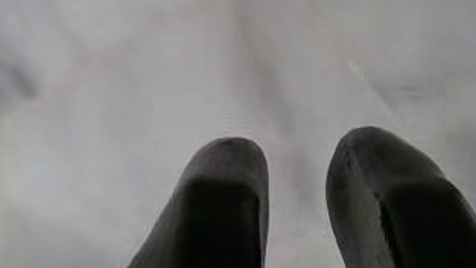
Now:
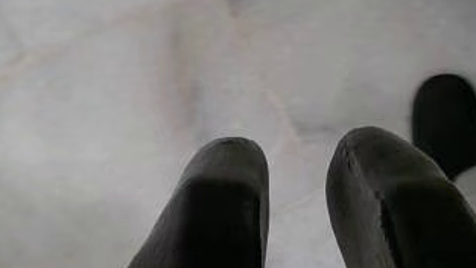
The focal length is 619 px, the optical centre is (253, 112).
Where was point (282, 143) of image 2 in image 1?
[366, 114]
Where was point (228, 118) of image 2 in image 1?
[307, 95]
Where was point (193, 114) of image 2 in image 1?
[270, 96]
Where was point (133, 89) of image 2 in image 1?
[204, 78]
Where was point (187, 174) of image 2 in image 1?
on the gripper
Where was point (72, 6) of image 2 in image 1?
[133, 3]
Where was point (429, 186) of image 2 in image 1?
on the gripper
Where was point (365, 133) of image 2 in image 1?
on the gripper
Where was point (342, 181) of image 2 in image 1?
on the gripper
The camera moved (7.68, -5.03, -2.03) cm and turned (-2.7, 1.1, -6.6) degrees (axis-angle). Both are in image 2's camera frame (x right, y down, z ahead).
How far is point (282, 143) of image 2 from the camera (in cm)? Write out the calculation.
In image 1: (366, 114)
Lens distortion: small
Corrected for the turn = (366, 114) rotated by (2.7, -1.1, 6.6) degrees = (355, 97)
Disparity in x = 355 − 282 = 73 px
Pixels from centre = 355 − 253 = 102 px
Depth = (focal length × move right − pixels from centre × move ahead) ÷ disparity = (619 × 7.68 − 102 × (-2.03)) ÷ 73 = (4753.92 − (-207.06)) ÷ 73 = 4960.98 ÷ 73 = 68.0 cm
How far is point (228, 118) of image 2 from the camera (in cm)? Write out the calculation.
In image 1: (307, 95)
Lens distortion: small
Corrected for the turn = (307, 95) rotated by (2.7, -1.1, 6.6) degrees = (298, 72)
Disparity in x = 298 − 228 = 70 px
Pixels from centre = 298 − 253 = 45 px
Depth = (focal length × move right − pixels from centre × move ahead) ÷ disparity = (619 × 7.68 − 45 × (-2.03)) ÷ 70 = (4753.92 − (-91.35)) ÷ 70 = 4845.27 ÷ 70 = 69.2 cm
